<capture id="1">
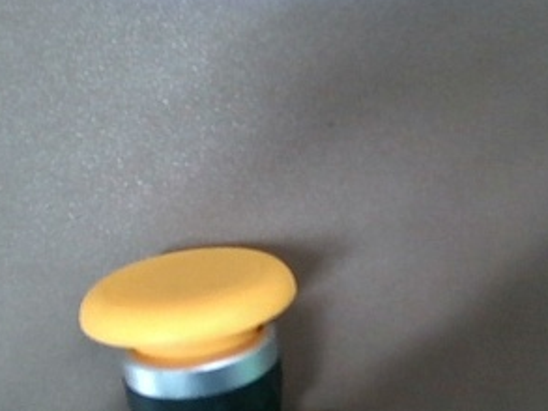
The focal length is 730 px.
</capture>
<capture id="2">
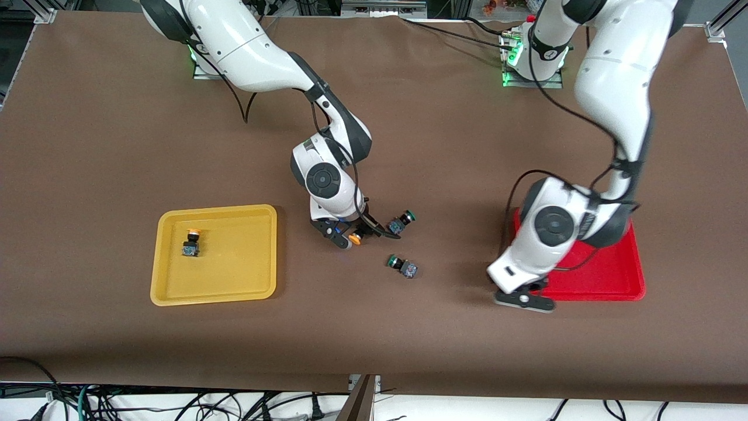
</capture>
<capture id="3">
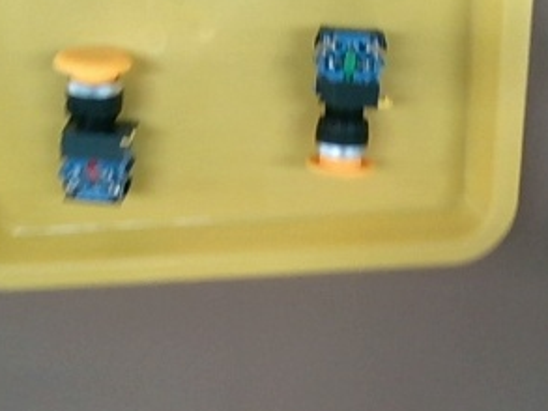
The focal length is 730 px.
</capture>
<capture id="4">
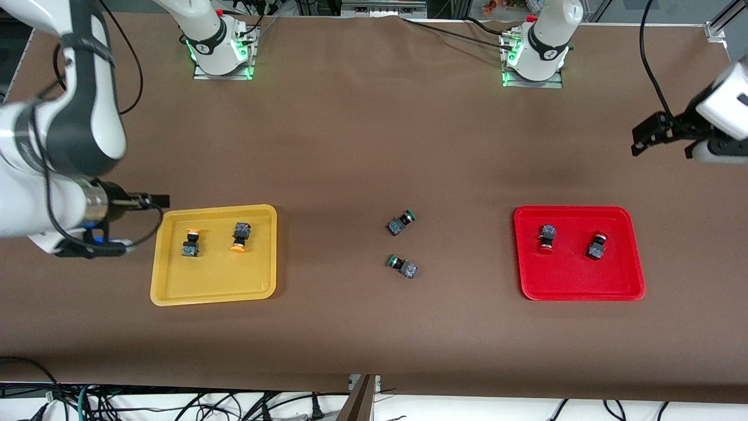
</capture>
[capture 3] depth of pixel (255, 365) 48.0 cm
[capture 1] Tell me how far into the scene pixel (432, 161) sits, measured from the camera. 14.1 cm
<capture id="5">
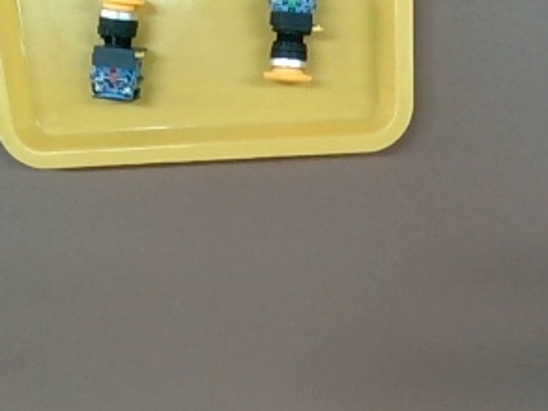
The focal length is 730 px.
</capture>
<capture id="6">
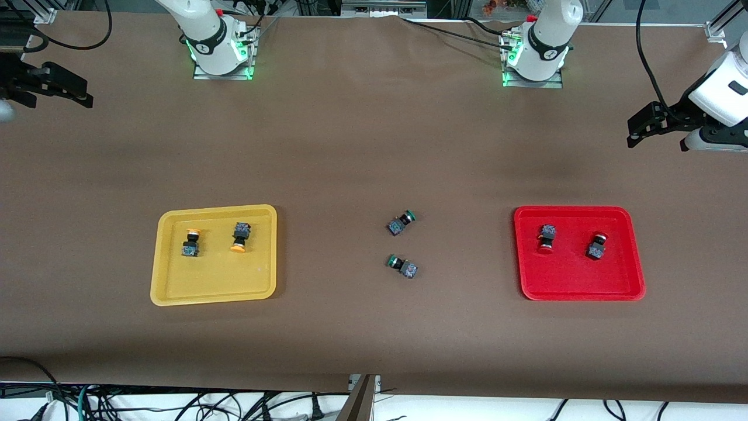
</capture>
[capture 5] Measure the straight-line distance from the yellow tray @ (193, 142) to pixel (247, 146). 4.4 cm
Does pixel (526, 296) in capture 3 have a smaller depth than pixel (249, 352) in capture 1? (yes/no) no
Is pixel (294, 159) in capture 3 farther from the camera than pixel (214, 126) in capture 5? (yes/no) no
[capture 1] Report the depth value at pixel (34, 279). 15.8 cm
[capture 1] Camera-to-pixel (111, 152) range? 15.1 cm
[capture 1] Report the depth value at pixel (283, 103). 14.3 cm
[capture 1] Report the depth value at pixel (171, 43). 14.5 cm
